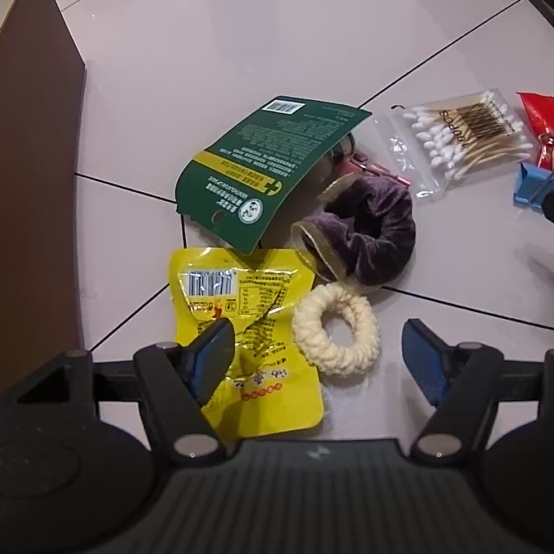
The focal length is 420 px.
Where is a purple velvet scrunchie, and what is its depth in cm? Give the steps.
Position in the image: (361, 237)
Endpoints: (336, 181), (390, 281)
Span in pixels = sqrt((390 - 336)^2 + (281 - 181)^2) = 114 px
Physical span ≈ 5.6 cm
Distance = focal length * physical span / span in pixels = 420 * 5.6 / 114 = 20.6 cm
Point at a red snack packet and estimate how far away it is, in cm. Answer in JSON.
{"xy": [550, 116], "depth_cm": 26.4}
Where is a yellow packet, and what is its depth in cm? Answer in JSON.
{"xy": [269, 393], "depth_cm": 17.5}
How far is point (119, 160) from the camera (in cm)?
26.5
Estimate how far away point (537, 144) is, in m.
0.259
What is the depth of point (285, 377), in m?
0.180
